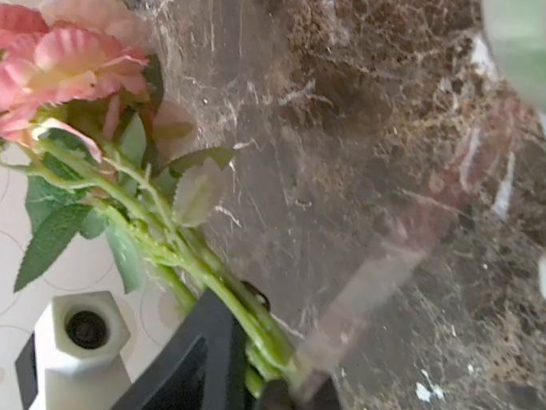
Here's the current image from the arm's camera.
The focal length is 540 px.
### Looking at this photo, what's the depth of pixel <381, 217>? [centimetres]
approximately 24.9 centimetres

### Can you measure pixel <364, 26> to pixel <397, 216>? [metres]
approximately 0.078 metres

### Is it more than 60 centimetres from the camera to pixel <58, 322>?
no

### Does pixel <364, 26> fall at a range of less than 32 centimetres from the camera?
yes

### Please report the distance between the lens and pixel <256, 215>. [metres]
approximately 0.394 metres

